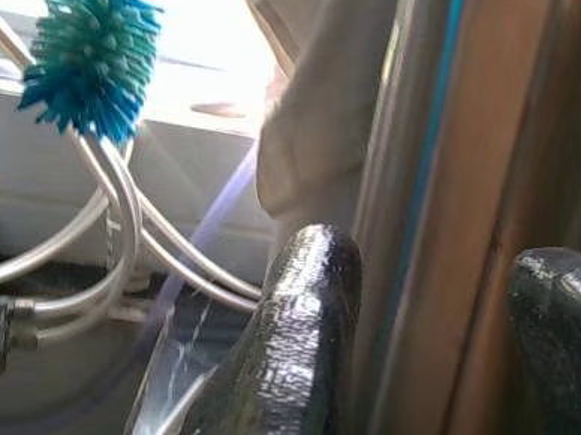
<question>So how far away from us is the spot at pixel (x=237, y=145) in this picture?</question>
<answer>Looks like 46.0 centimeters.</answer>
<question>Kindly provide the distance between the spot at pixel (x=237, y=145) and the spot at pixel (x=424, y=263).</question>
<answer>My estimate is 25.4 centimeters.</answer>
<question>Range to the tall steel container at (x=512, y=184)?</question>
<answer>It's roughly 22.2 centimeters from the lens.</answer>
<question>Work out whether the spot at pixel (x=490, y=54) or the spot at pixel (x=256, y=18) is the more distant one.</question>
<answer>The more distant is the spot at pixel (x=256, y=18).</answer>
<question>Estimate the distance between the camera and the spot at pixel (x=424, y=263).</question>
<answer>Roughly 23.5 centimeters.</answer>
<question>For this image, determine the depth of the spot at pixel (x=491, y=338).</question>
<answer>Depth: 23.5 centimeters.</answer>
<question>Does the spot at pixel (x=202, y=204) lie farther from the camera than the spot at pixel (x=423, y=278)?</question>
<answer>yes</answer>
